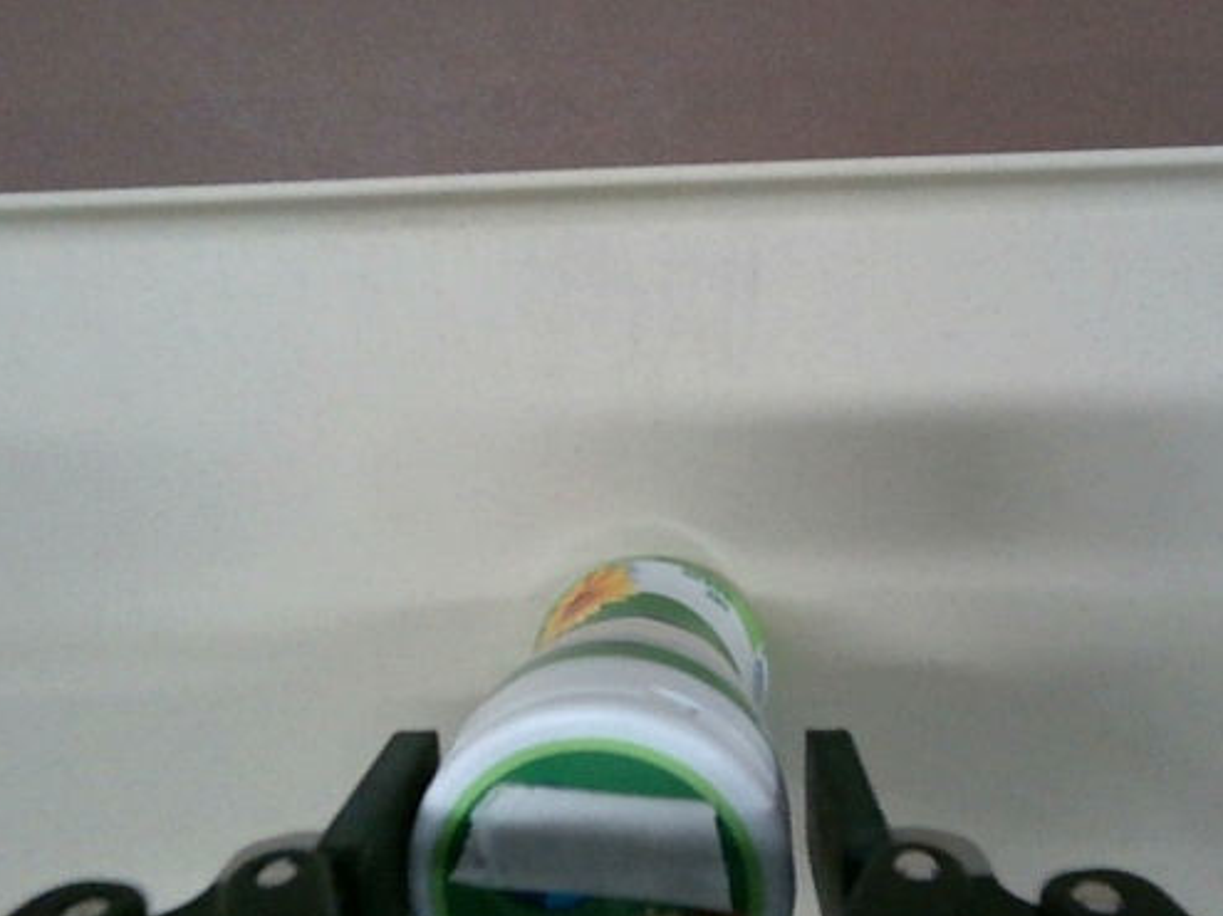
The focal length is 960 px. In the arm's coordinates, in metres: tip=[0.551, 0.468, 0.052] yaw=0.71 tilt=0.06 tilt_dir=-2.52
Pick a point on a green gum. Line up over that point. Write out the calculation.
Green gum: at (605, 828)
Going straight down, the gripper lands at: (624, 762)
Gap right in the picture ≈ 0.000 m
Gap up in the picture ≈ 0.004 m
Picture right, in the arm's axes = (cos(yaw), sin(yaw)) = (cos(0.71), sin(0.71)) = (0.758, 0.652)
Picture up, in the arm's axes = (-sin(yaw), cos(yaw)) = (-0.652, 0.758)
Move = gap right · picture right + gap up · picture up = 0.000 · (0.758, 0.652) + 0.004 · (-0.652, 0.758) = (-0.003, 0.003) m
New position = tip + move = (0.551, 0.468) + (-0.003, 0.003) = (0.548, 0.471) m
Distance to move = √((-0.003)² + 0.003²) = 0.004 m
Lined up before the move (within 0.02 m)? 0.004 < 0.02, so yes
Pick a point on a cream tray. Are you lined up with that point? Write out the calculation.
Cream tray: at (1070, 456)
Going straight down, the gripper lands at: (624, 762)
Gap right in the picture ≈ 0.089 m
Gap up in the picture ≈ 0.041 m
Picture right, in the arm's axes = (cos(yaw), sin(yaw)) = (cos(0.71), sin(0.71)) = (0.758, 0.652)
Picture up, in the arm's axes = (-sin(yaw), cos(yaw)) = (-0.652, 0.758)
Move = gap right · picture right + gap up · picture up = 0.089 · (0.758, 0.652) + 0.041 · (-0.652, 0.758) = (0.041, 0.089) m
New position = tip + move = (0.551, 0.468) + (0.041, 0.089) = (0.592, 0.557) m
Distance to move = √(0.041² + 0.089²) = 0.098 m
Lined up (within 0.02 m)? 0.098 ≥ 0.02, so no
